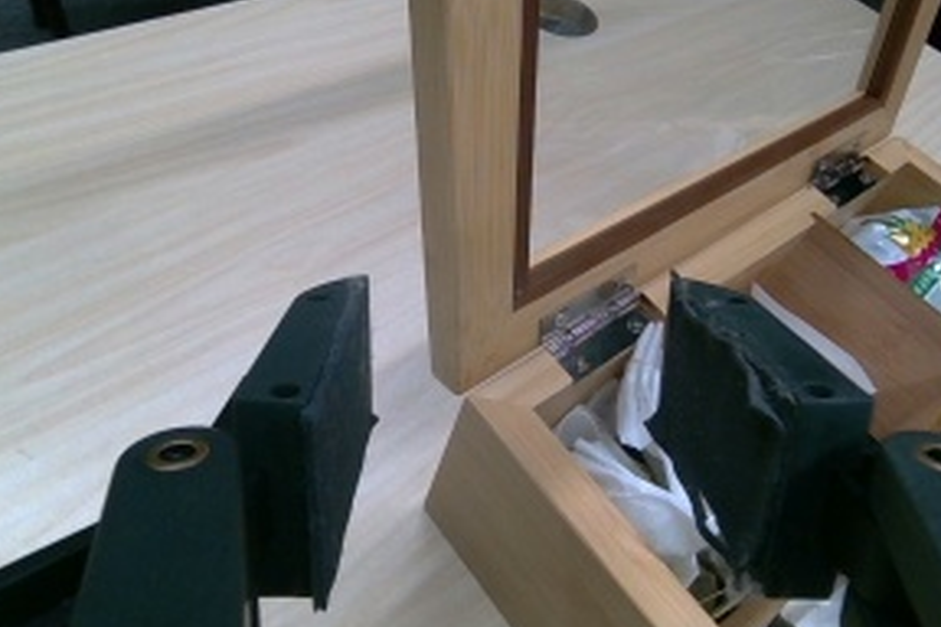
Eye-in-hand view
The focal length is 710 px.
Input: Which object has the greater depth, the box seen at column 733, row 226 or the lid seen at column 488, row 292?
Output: The box is further.
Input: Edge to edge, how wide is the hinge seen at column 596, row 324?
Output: Roughly 1.8 centimetres.
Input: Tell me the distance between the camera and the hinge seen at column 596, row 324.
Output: I'd estimate 19.9 centimetres.
